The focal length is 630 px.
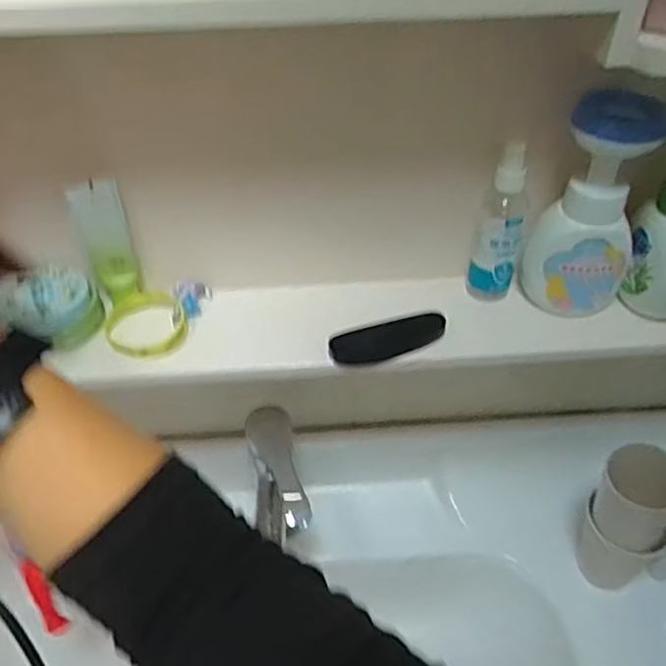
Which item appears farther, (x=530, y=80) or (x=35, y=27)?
(x=530, y=80)

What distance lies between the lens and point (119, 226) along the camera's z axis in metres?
0.501

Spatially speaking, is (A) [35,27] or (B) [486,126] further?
(B) [486,126]

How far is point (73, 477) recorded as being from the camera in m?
0.273

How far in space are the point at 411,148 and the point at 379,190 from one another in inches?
2.18

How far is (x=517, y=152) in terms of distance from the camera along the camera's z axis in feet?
1.540

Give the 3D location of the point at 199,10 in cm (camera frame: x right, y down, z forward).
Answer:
(-7.3, -17.7, 34.5)

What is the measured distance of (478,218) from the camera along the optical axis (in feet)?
1.670

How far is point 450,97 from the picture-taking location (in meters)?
0.493

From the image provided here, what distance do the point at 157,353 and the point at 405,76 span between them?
30.5 cm

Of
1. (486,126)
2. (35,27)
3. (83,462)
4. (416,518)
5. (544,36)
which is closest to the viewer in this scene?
(83,462)

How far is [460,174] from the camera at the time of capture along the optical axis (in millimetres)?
510

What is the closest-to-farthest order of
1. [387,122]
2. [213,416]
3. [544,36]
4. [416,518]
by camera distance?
[544,36] < [387,122] < [213,416] < [416,518]

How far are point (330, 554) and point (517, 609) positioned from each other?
213mm

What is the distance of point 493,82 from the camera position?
45.4 cm

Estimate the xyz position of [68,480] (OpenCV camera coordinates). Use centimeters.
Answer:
(-11.4, 6.4, 27.2)

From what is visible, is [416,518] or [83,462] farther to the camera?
[416,518]

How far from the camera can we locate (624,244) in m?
0.486

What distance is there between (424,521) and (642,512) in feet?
0.866

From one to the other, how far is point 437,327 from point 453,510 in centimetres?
30.8

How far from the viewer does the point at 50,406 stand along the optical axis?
0.283m

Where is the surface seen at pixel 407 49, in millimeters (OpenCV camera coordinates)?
(60, -231, 513)

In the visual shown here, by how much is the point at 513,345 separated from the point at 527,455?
0.259 metres
